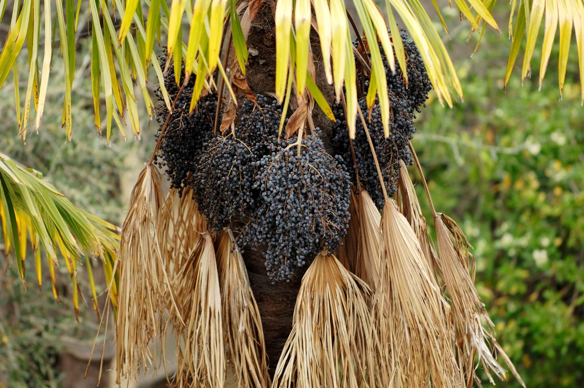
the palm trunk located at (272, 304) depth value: 160.5 centimeters.
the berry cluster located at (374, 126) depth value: 149.6 centimeters.
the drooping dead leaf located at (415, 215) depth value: 167.5 centimeters.
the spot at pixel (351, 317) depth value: 148.9 centimeters.
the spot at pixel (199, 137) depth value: 159.6 centimeters.
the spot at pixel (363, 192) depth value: 155.5 centimeters.
